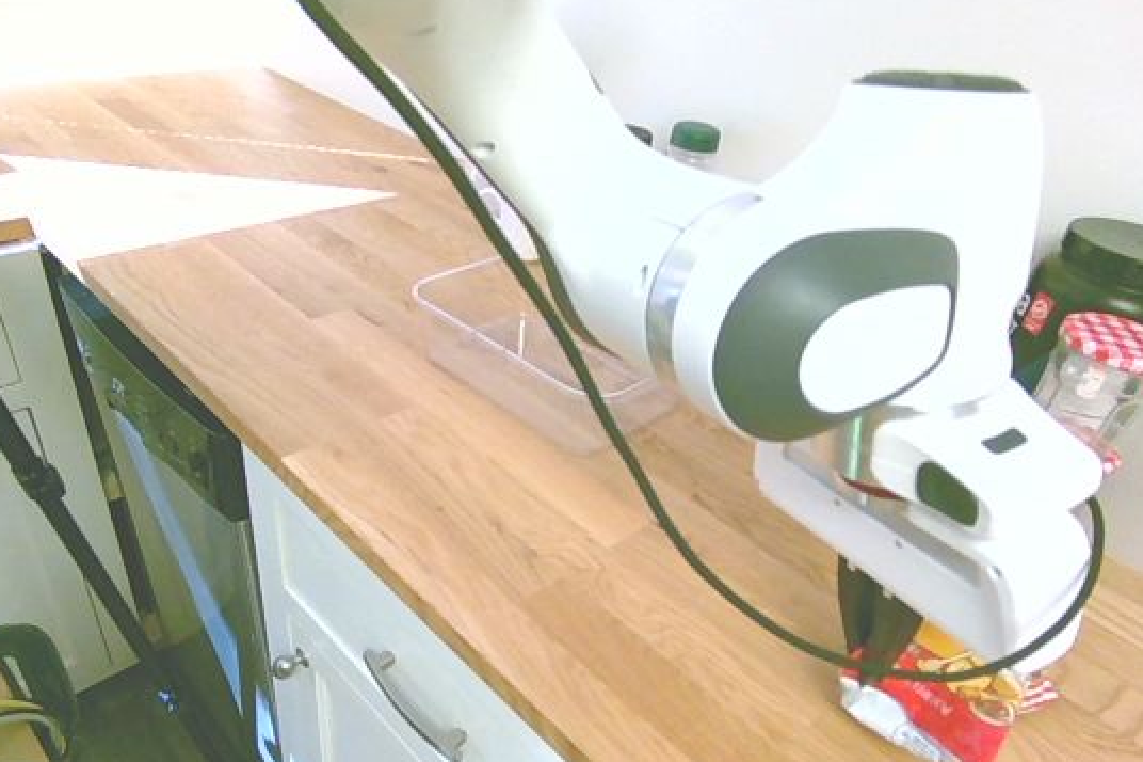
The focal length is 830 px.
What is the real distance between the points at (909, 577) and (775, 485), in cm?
10.8
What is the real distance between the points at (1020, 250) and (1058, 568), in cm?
13.6
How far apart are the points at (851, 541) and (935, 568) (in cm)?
5.8
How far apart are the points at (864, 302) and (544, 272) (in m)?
0.17
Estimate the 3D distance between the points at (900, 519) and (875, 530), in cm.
1.9
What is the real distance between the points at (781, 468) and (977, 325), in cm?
16.8
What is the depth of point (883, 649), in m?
0.48
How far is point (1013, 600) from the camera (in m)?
0.36
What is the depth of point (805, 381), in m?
0.30
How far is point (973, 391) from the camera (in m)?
0.36
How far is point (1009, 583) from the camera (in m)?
0.36
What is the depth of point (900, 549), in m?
0.42
